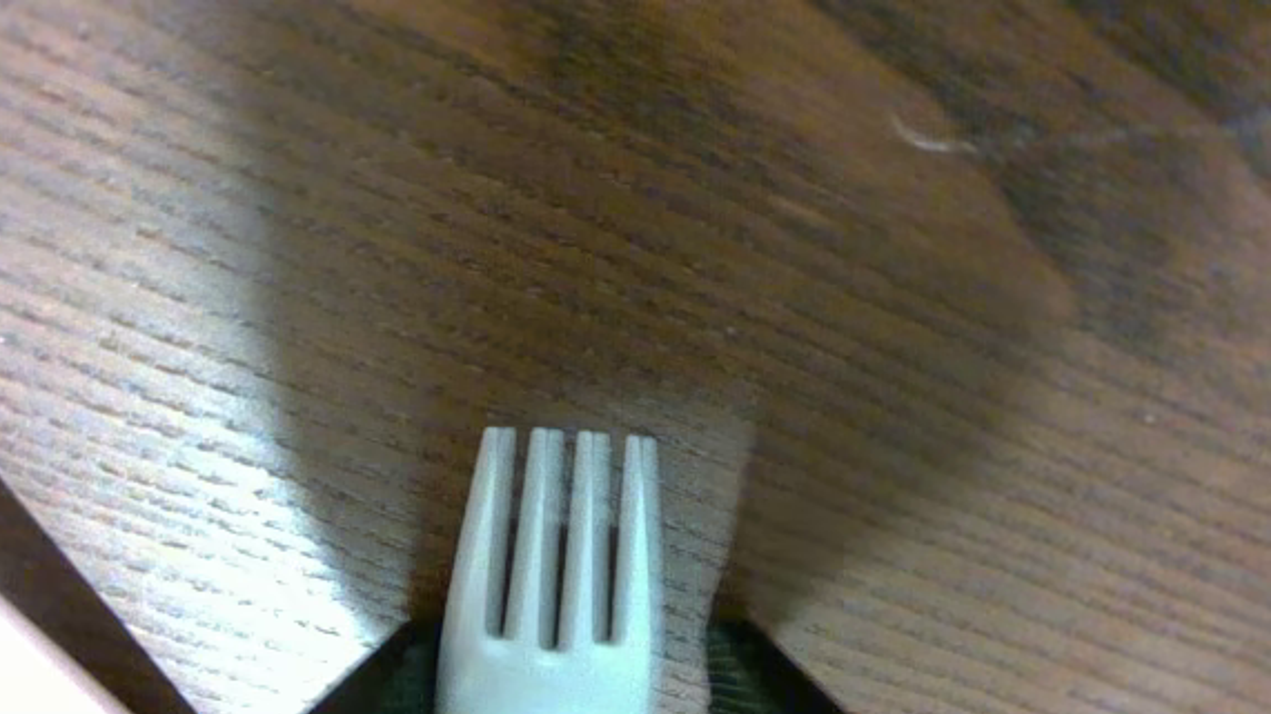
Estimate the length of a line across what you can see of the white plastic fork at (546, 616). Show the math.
Actual size ~ 2.4 cm
Edge pixels: (446, 610), (660, 623)
Apparent size = sqrt((660 - 446)**2 + (623 - 610)**2) = 214 px
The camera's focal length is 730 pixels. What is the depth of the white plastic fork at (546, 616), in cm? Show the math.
Distance from the camera = focal length * actual size / apparent size = 730 * 2.4 / 214 = 8.2 cm
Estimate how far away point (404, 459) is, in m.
0.082
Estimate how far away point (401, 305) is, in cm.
7.4
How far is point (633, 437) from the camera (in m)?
0.080
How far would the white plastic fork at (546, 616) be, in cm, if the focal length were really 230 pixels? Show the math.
Distance from the camera = focal length * actual size / apparent size = 230 * 2.4 / 214 = 2.6 cm
